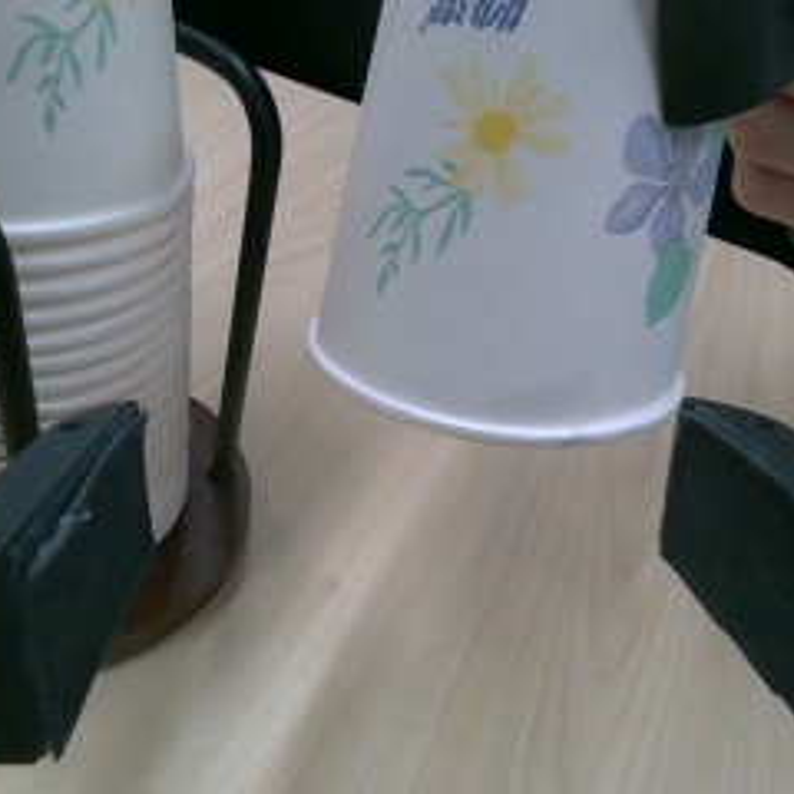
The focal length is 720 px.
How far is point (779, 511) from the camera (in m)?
0.075
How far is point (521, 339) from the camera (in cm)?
10.8
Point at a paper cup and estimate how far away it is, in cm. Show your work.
Location: (494, 329)
Edge pixels: (349, 186), (699, 241)
Size in pixels = √((699 − 349)² + (241 − 186)²) = 354 px
Real size ≈ 5.6 cm
Depth = focal length × real size ÷ size in pixels = 720 × 5.6 ÷ 354 = 11.4 cm
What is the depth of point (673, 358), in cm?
12.2
